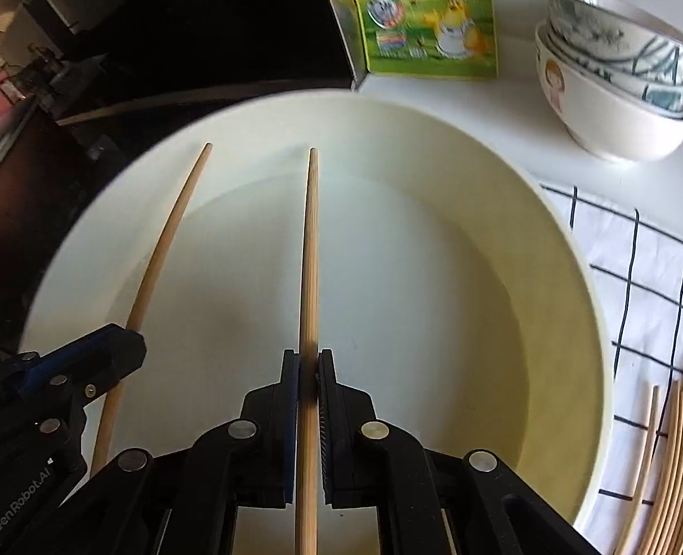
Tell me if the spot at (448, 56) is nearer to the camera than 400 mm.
yes
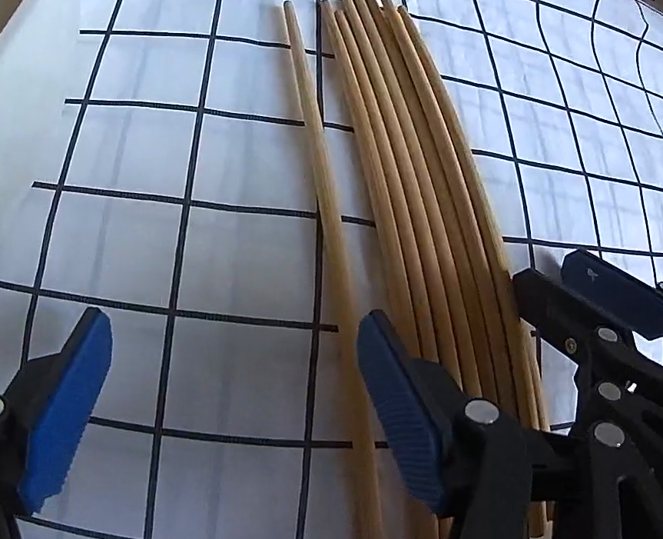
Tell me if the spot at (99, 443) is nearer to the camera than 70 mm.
no
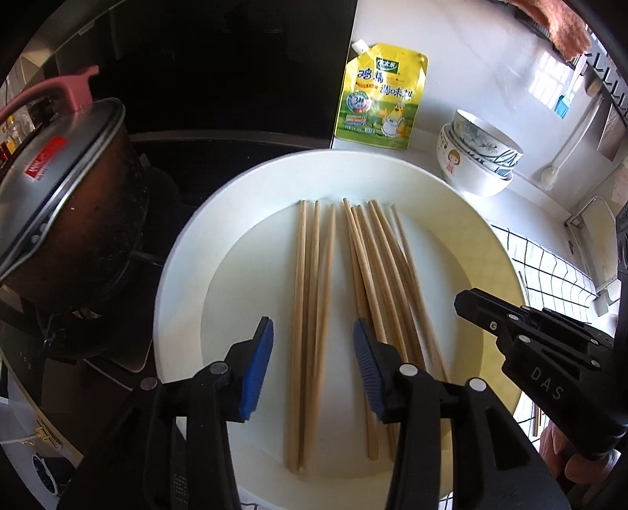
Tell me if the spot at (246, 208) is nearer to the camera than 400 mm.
yes
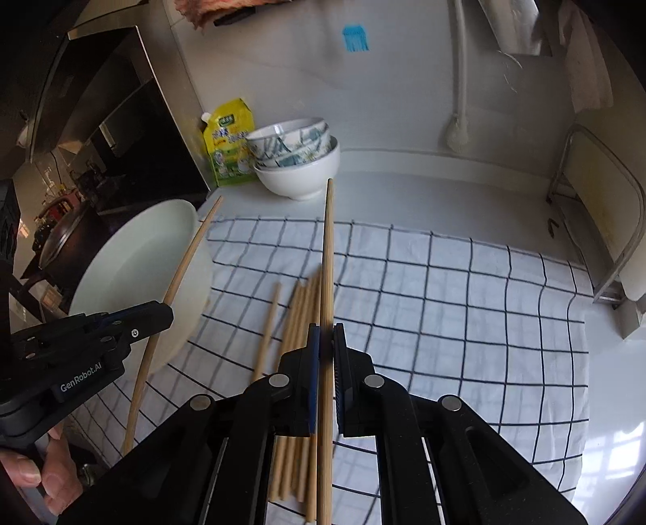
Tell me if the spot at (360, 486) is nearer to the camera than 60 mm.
no
